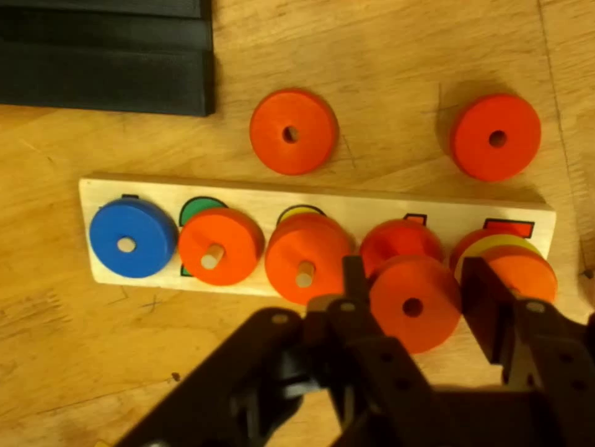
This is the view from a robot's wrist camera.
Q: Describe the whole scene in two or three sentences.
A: A light wooden board with pegs lies on a wooden surface, with colorful round discs stacked along it. Two loose discs rest above the board, and a black object sits in the top left corner. Black gripper fingers reach in from the bottom, around an orange disc.
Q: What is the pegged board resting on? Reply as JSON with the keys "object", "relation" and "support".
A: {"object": "pegged board", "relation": "on", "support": "wooden surface"}
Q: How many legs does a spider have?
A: A spider has eight legs.
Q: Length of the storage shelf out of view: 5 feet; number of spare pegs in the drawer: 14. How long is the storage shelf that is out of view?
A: 5 feet
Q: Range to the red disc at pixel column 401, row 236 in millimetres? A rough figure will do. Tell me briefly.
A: Somewhere near 190 millimetres.
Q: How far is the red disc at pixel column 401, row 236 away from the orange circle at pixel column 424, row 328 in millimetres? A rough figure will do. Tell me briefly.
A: Around 43 millimetres.
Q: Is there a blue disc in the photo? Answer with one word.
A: Yes
